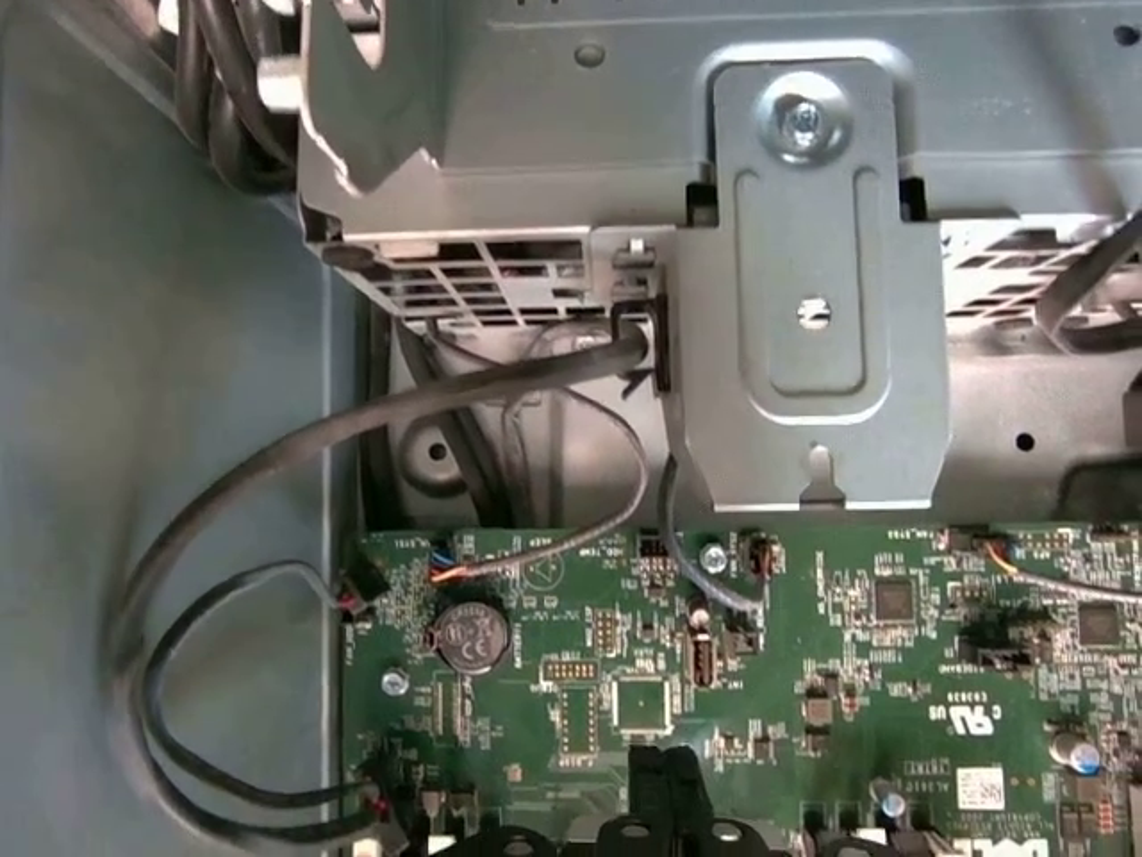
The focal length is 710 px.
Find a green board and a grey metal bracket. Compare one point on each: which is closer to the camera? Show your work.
Green board: pixel (853, 686), depth ≈ 20.4 cm
Grey metal bracket: pixel (807, 302), depth ≈ 12.9 cm
Depths: 12.9 < 20.4
Closer: grey metal bracket
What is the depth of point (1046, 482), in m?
0.219
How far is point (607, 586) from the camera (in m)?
0.209
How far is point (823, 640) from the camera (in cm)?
20.5
